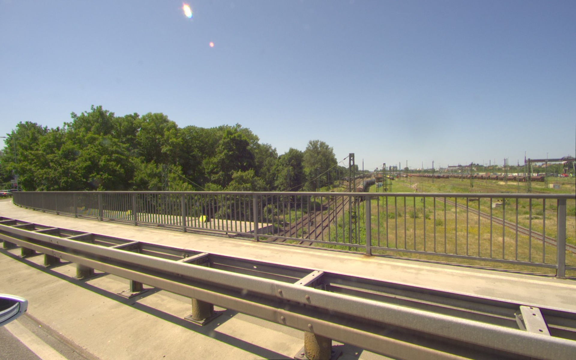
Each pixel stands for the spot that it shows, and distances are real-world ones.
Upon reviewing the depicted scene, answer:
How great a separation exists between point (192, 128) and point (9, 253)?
233 ft

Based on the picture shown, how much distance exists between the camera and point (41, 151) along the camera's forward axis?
39.3 meters

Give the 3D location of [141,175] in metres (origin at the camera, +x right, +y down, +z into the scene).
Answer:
(-23.71, -1.53, 47.55)

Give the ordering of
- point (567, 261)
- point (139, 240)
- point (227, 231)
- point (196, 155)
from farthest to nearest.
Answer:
point (196, 155) → point (567, 261) → point (227, 231) → point (139, 240)

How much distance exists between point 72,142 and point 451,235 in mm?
58333

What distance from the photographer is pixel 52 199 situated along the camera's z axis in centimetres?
1358

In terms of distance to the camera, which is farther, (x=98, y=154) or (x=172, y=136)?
(x=172, y=136)

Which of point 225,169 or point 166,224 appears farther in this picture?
point 225,169

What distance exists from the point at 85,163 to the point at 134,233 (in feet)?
134

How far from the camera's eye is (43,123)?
5711 cm

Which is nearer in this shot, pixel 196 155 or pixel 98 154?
pixel 98 154

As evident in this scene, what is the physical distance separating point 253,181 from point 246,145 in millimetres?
21834

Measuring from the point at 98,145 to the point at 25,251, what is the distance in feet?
155

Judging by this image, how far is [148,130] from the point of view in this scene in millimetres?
62377

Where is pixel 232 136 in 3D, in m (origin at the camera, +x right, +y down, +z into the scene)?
(-12.92, -10.86, 68.70)

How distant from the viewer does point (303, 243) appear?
142 feet

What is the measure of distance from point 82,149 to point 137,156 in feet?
47.8

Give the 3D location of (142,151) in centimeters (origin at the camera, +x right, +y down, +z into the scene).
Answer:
(-2976, -654, 5996)

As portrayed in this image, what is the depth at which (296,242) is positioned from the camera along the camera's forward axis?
43.6 m

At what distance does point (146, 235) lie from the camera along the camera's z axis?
7.27 m

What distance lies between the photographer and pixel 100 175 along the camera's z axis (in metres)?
40.0

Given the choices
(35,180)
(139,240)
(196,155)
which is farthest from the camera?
(196,155)

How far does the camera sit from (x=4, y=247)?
662 centimetres
